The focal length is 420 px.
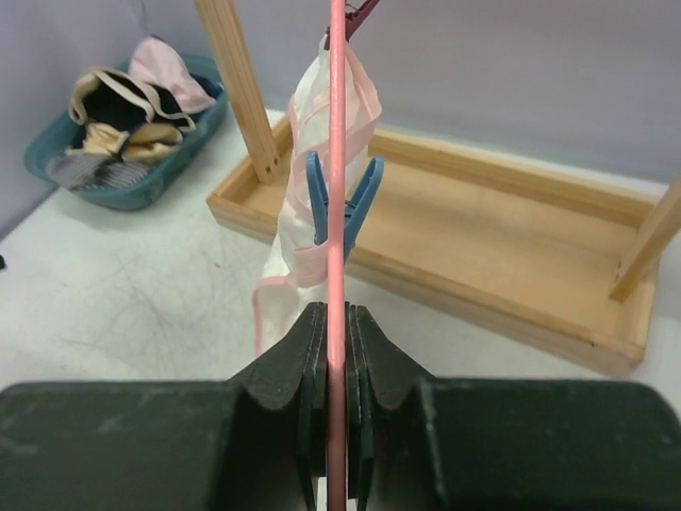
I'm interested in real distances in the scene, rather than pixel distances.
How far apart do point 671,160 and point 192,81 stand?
77.3cm

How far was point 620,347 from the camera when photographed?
0.41 meters

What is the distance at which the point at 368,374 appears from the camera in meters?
0.08

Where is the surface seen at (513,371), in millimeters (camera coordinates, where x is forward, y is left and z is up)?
(460, -193, -129)

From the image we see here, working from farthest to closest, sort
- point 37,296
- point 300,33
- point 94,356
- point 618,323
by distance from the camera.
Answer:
point 300,33, point 37,296, point 94,356, point 618,323

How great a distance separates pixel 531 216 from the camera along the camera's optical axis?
576mm

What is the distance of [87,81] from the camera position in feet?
2.03

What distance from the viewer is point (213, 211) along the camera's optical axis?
62.0cm

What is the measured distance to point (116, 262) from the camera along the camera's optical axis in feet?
2.05

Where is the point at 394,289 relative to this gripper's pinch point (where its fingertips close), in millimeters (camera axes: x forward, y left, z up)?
(381, -73, -25)

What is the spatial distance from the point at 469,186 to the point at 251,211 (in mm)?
320

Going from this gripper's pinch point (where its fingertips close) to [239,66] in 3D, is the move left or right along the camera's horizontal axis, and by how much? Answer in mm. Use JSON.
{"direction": "left", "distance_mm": 123}

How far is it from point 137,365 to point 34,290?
0.773 feet

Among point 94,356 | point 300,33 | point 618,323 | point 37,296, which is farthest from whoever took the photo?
point 300,33

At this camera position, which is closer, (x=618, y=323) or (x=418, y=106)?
(x=618, y=323)

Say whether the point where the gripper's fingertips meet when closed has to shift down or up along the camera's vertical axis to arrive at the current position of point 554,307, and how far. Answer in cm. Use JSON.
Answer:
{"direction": "down", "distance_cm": 4.4}

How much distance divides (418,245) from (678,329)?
12.12 inches

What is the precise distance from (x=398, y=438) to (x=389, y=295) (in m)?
0.49

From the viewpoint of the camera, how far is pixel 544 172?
56.4cm

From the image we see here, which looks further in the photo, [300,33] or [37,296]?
[300,33]

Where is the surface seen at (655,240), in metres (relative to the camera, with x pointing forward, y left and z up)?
(0.400, -0.307, 0.014)

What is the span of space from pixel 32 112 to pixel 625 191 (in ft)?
2.97

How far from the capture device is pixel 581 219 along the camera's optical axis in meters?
0.56

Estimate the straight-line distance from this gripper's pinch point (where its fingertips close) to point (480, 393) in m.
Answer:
0.12

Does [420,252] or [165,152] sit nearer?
[420,252]

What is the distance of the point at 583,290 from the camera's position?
501 millimetres

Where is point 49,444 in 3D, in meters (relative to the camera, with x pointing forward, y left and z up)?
(0.030, 0.021, -0.014)
